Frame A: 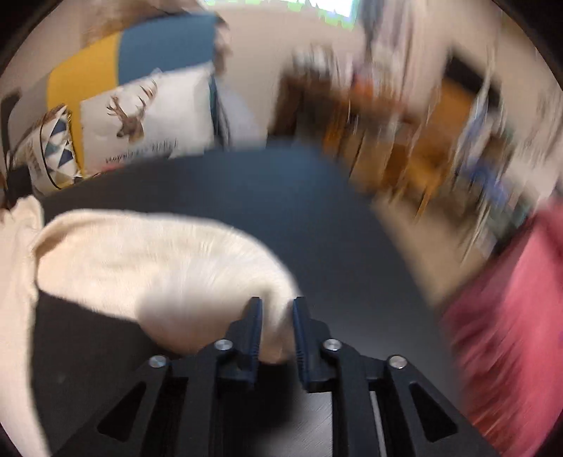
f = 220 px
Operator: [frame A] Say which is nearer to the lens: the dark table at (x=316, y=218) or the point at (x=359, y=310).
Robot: the point at (x=359, y=310)
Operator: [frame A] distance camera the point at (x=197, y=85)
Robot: 55.4 cm
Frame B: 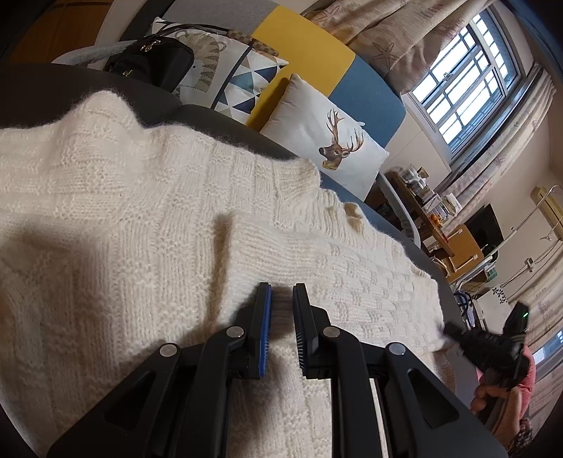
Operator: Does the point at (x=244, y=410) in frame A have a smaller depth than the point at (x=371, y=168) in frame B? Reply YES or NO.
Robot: YES
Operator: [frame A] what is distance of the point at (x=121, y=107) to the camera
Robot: 46.6 cm
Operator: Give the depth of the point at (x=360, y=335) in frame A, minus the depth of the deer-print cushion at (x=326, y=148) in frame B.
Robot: -47.7 cm
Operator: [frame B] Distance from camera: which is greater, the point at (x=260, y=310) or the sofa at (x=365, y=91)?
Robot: the sofa at (x=365, y=91)
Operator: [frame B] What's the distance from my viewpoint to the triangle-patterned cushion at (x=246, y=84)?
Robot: 53.1 cm
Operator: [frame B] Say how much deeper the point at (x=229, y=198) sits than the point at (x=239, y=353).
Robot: 7.9 cm
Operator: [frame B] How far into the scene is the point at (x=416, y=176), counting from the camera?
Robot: 113.0 cm
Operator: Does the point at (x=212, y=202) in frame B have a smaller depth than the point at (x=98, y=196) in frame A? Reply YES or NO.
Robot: YES
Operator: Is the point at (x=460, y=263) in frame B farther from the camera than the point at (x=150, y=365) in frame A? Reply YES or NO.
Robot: YES
